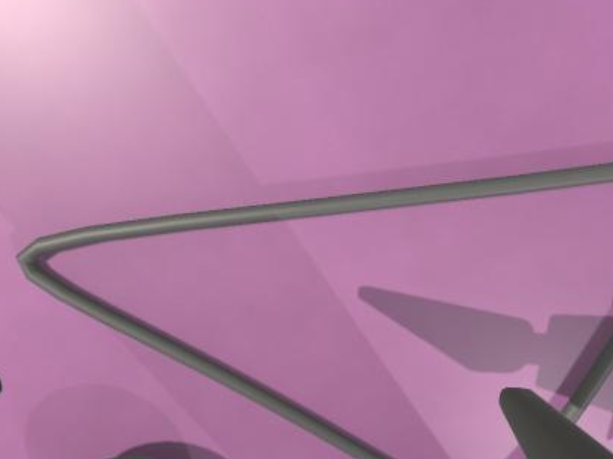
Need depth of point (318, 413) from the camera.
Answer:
It's roughly 213mm from the lens.
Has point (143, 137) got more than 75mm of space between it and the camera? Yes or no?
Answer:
yes
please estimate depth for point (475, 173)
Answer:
176mm from the camera.
